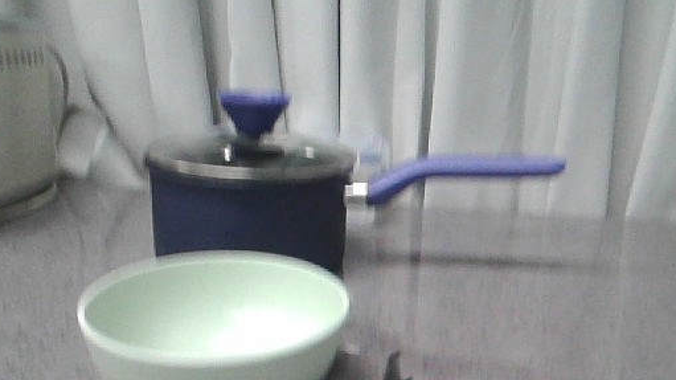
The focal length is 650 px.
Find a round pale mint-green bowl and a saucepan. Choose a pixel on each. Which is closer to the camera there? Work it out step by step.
Round pale mint-green bowl: pixel (208, 340), depth ≈ 39.2 cm
Saucepan: pixel (249, 188), depth ≈ 46.0 cm
Compare the depths: 39.2 < 46.0
Closer to the camera: round pale mint-green bowl
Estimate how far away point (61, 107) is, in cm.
80.3
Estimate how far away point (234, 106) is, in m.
0.503
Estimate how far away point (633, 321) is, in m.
0.478
